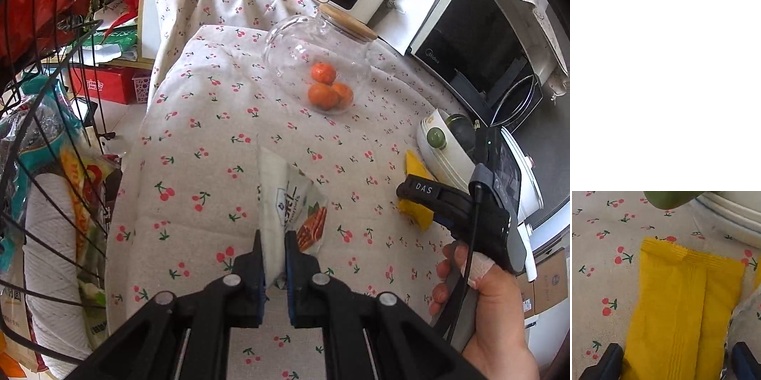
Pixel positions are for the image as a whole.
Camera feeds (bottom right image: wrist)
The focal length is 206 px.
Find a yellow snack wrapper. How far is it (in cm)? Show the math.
Position in the image: (680, 326)
Opposite edges: (628, 332), (723, 356)
Span in the image = √((723 - 628)² + (356 - 332)²) = 98 px
True span ≈ 5.6 cm
Depth = focal length · true span / span in the image = 206 · 5.6 / 98 = 11.8 cm
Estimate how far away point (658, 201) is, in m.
0.101
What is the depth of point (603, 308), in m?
0.133
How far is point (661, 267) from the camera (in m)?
0.132
